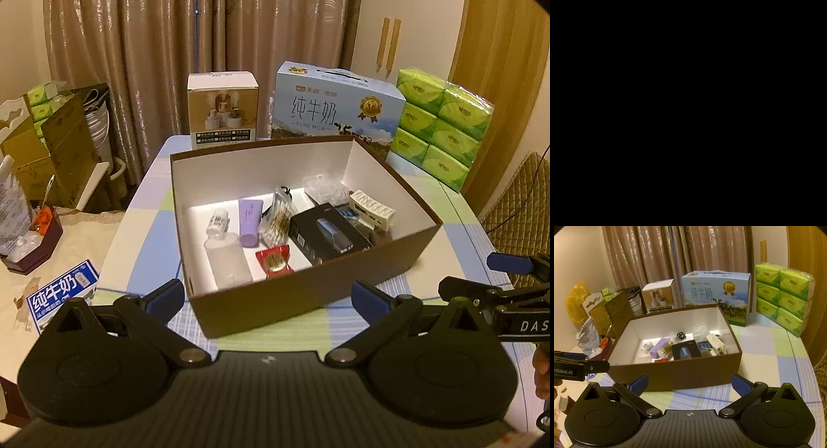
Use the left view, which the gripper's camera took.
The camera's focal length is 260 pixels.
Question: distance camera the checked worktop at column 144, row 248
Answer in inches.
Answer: Approximately 15.1 in.

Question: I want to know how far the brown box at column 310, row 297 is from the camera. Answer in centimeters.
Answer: Roughly 29.2 cm.

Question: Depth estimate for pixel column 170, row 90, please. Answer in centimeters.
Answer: It's 123.9 cm away.

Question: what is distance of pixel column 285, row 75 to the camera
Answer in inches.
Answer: Approximately 17.9 in.

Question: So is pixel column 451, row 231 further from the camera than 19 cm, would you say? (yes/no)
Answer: Yes.

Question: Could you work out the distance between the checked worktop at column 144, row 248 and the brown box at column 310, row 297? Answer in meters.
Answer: 0.271 m or so.

